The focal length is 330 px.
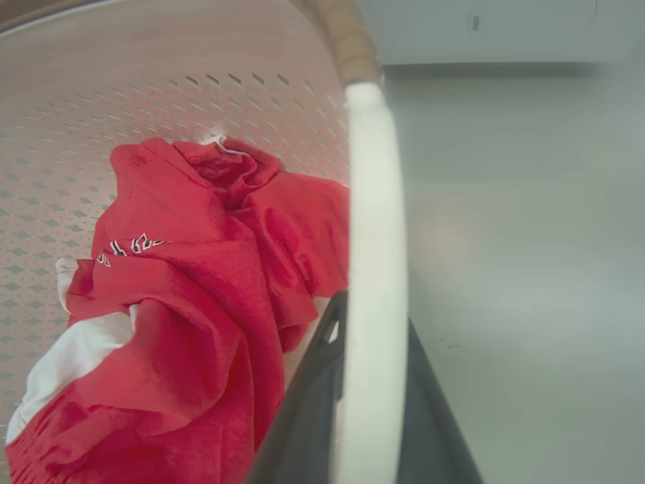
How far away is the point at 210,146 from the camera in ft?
0.611

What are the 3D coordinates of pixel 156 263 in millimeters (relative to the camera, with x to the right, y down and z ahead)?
(-82, 11, 173)

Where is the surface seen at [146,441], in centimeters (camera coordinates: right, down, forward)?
(-7.3, 8.3, 13.7)

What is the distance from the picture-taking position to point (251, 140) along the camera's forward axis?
0.608ft

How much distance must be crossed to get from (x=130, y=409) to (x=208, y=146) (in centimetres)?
13.0

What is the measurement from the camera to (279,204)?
0.185 m

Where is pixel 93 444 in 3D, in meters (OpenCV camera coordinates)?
(-0.093, 0.082, 0.133)

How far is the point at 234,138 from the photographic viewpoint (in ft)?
0.627

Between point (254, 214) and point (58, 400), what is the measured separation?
0.117 m

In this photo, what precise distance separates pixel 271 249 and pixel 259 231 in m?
0.012

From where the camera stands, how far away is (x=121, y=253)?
0.181 m

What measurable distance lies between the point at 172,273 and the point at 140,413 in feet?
0.213

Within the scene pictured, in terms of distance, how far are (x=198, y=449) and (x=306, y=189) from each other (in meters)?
0.135

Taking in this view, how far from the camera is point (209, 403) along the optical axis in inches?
5.68

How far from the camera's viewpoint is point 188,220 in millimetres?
178

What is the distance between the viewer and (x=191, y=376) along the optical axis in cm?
14.8

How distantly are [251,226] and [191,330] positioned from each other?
6.1cm

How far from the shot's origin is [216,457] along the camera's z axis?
0.138 meters
